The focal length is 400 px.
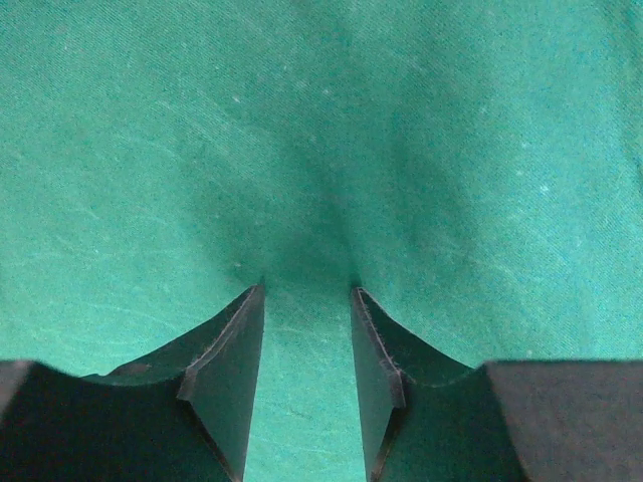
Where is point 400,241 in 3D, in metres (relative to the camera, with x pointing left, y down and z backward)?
(-0.027, -0.002, -0.141)

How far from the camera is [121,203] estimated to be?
0.15m

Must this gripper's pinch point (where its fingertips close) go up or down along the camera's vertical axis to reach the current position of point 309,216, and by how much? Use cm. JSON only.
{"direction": "up", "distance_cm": 2.9}

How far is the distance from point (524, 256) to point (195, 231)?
0.12 metres

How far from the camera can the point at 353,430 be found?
178 mm

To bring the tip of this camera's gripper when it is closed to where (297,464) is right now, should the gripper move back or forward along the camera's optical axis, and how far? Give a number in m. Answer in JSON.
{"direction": "forward", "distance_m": 0.041}

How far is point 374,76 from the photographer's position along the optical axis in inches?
4.75

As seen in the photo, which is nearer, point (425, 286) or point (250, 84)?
point (250, 84)

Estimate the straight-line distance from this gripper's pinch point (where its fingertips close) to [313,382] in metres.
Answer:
0.04

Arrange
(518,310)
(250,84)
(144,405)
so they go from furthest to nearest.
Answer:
(518,310), (250,84), (144,405)

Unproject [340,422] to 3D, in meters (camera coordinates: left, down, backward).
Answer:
(-0.007, 0.080, -0.177)

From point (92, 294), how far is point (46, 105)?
0.247ft

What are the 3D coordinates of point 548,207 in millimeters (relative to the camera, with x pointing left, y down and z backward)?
(-74, -13, -130)

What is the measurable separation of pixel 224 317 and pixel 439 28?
10.4 cm

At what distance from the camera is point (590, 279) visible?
0.14 m

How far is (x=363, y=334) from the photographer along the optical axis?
0.10 metres

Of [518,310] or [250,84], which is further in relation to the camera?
[518,310]

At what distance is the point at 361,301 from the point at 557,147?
0.258 feet

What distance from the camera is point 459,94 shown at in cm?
12.0

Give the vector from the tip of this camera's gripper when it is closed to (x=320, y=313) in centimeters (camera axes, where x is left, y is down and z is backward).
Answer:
(-0.5, 0.8, -0.7)

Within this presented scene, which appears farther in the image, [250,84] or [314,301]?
[314,301]

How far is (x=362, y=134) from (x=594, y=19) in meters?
0.07

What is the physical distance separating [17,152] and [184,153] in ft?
0.21

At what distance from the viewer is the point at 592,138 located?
12.0 centimetres

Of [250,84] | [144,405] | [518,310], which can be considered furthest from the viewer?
[518,310]

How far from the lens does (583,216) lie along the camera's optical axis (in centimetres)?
13.0

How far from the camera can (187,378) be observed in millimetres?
69
